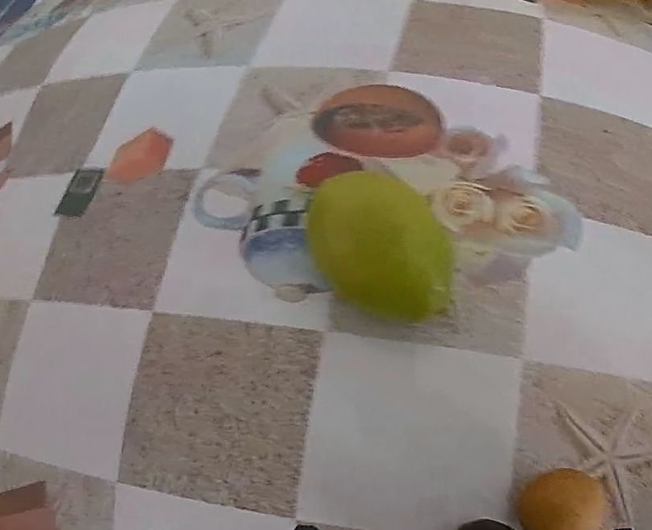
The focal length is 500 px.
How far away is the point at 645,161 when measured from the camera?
0.181 meters

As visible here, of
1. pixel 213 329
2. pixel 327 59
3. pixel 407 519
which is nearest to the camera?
pixel 407 519

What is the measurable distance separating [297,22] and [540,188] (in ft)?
0.488

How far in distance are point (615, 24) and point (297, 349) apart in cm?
24.1

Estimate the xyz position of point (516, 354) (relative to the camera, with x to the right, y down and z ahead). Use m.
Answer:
(0.062, 0.028, 0.152)

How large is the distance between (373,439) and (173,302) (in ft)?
0.288

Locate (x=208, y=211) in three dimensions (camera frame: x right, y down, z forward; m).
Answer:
(-0.047, -0.023, 0.192)

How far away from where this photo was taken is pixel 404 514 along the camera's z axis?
0.135 metres

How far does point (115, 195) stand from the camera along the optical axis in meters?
0.203

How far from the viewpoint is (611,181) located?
17.8 cm

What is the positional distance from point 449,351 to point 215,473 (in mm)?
86

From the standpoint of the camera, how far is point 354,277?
0.143 m

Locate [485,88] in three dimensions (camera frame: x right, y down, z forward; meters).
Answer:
(0.064, -0.081, 0.203)

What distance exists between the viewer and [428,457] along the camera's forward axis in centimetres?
14.2

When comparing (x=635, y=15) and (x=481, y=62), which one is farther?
(x=635, y=15)

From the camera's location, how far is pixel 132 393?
16.4 cm

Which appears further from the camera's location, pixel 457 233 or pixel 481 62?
pixel 481 62

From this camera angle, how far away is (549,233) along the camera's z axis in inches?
6.70

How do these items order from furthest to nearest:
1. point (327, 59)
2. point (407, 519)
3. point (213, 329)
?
point (327, 59) > point (213, 329) > point (407, 519)

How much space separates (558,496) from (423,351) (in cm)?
6.3

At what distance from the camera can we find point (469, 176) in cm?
18.5

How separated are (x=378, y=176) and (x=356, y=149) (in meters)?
0.049

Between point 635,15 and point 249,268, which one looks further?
point 635,15
